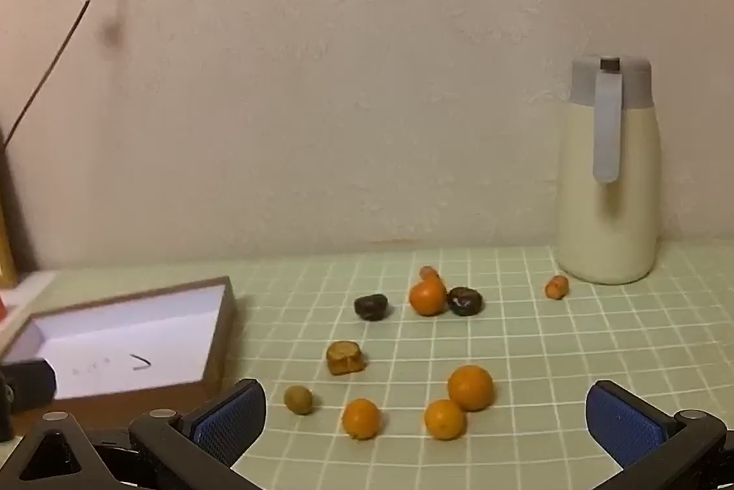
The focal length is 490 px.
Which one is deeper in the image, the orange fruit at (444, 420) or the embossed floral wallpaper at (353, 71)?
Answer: The embossed floral wallpaper.
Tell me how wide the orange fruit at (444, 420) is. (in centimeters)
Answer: About 3.3 cm.
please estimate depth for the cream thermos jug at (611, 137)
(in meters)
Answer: About 0.450 m.
